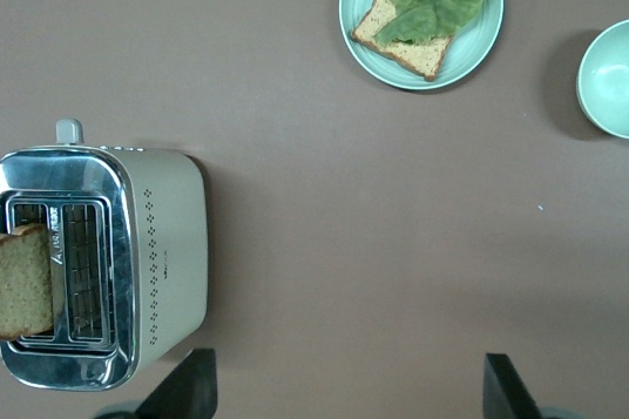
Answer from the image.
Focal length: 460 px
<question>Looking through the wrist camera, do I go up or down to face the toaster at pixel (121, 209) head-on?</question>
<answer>up</answer>
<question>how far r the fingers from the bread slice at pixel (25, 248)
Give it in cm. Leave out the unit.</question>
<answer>43.4</answer>
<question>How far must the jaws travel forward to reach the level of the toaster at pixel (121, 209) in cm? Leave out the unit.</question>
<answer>28.3</answer>
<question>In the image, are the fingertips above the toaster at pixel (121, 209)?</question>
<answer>no</answer>
